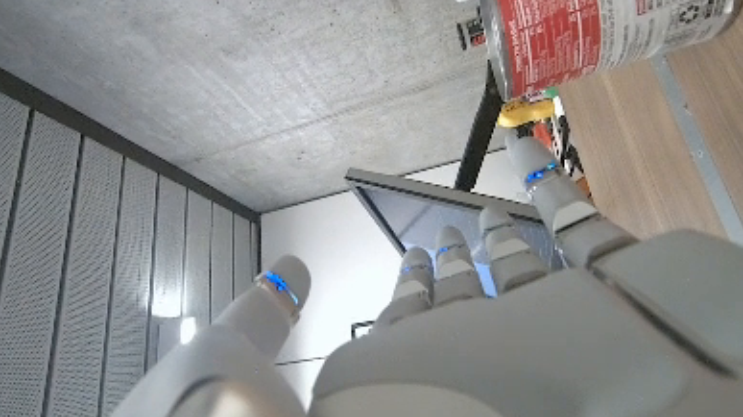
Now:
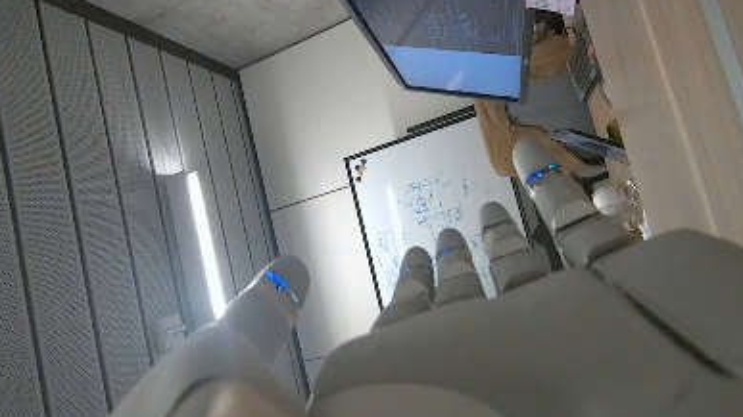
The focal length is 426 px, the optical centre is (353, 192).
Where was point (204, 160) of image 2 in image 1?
[206, 305]
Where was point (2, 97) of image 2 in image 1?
[19, 223]
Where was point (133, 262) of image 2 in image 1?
[100, 416]
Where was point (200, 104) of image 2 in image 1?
[215, 246]
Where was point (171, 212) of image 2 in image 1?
[158, 359]
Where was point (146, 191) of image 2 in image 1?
[137, 332]
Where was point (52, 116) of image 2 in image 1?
[63, 246]
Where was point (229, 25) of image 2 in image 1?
[258, 176]
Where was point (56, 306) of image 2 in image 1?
out of view
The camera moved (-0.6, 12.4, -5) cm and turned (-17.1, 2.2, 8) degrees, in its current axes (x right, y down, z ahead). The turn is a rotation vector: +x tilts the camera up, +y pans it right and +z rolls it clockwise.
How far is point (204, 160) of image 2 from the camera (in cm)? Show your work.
Same point in image 1: (206, 305)
Lens distortion: small, but non-square pixels can throw off triangulation
Depth by eye: about 223.0 cm
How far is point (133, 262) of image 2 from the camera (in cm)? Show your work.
Same point in image 1: (100, 416)
Lens distortion: small, but non-square pixels can throw off triangulation
Depth by eye: about 168.9 cm
